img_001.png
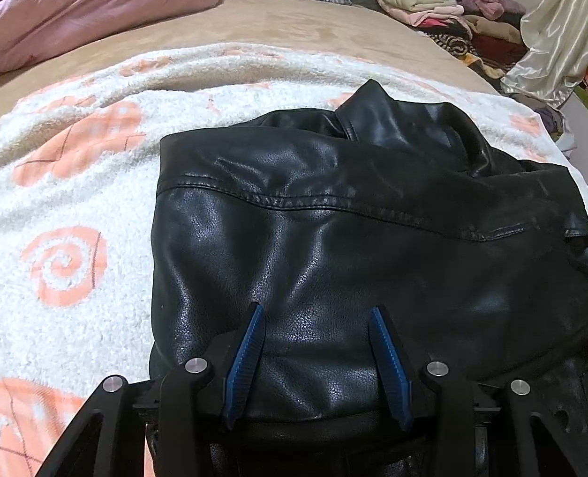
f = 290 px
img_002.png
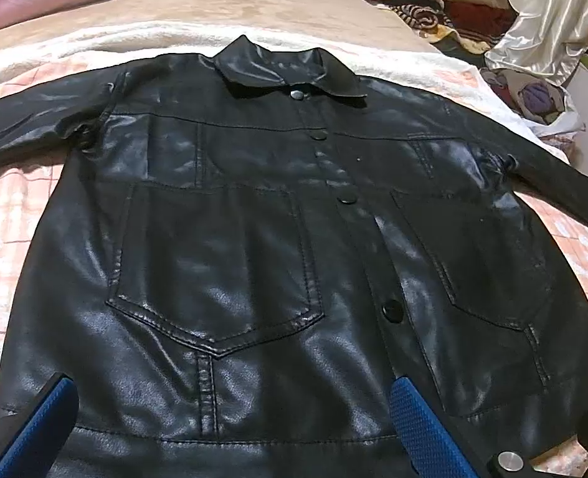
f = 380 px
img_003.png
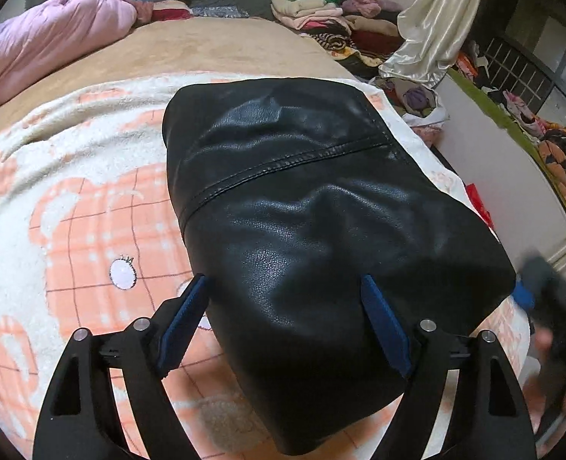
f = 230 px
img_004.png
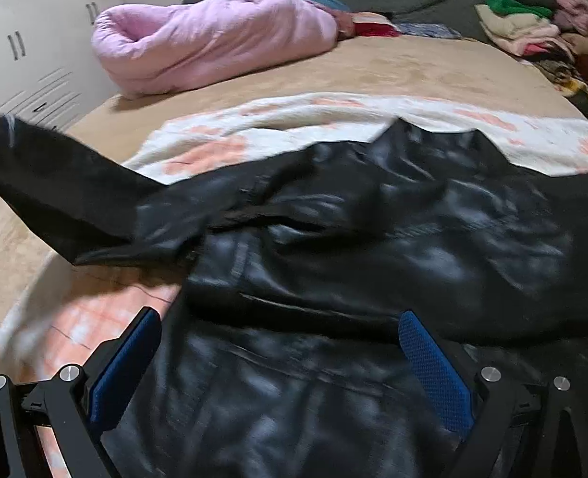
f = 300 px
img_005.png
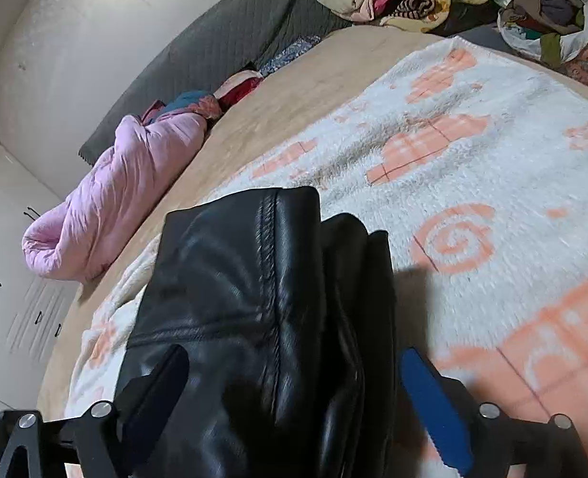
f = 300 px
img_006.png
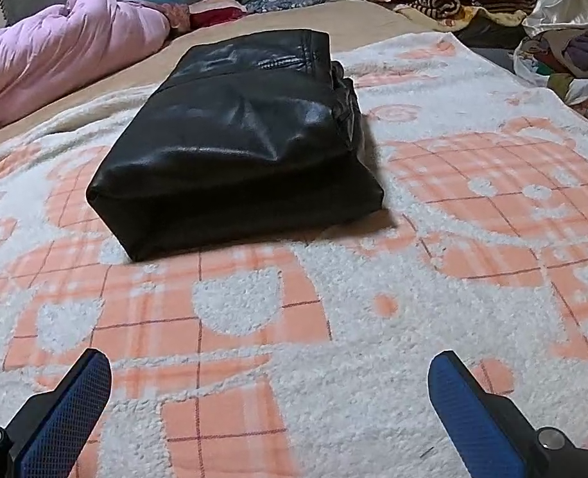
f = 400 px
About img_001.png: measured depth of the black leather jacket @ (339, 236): 5.1 inches
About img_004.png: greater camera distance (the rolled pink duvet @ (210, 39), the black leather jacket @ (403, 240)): the rolled pink duvet
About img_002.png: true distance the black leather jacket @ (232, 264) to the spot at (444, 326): 5.9 inches
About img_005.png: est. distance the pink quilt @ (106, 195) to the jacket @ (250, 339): 39.4 inches
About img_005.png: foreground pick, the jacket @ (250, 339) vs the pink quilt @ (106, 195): the jacket
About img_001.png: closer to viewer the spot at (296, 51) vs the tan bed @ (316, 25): the spot at (296, 51)
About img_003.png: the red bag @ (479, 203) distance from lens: 41.1 inches
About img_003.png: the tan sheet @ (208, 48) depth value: 20.9 inches
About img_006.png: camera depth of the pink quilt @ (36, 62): 35.5 inches
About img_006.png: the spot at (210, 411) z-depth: 7.6 inches
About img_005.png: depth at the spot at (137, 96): 66.5 inches
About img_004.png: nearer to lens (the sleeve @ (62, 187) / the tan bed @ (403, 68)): the sleeve
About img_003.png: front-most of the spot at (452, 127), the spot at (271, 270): the spot at (271, 270)
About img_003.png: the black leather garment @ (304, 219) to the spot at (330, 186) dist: 1.0 inches
